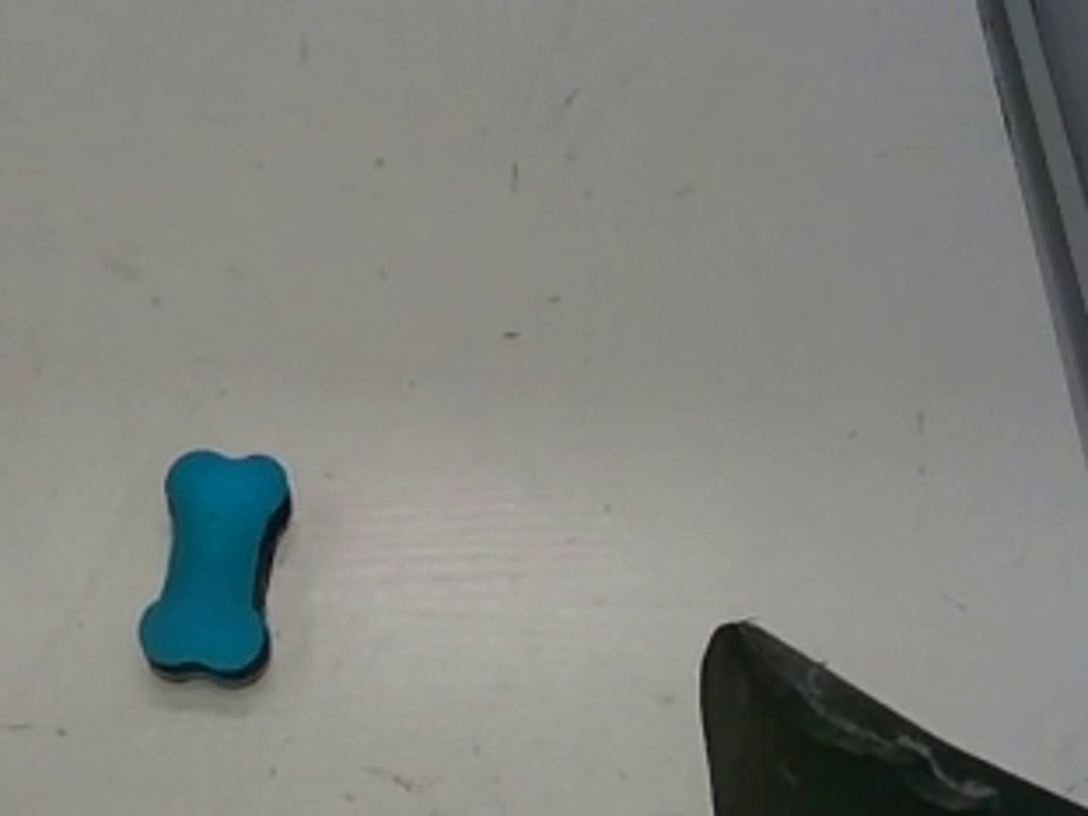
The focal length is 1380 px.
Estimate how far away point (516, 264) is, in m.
0.495
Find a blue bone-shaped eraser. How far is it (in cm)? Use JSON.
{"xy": [204, 628], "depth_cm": 41.5}
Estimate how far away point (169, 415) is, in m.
0.471
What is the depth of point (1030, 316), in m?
0.482
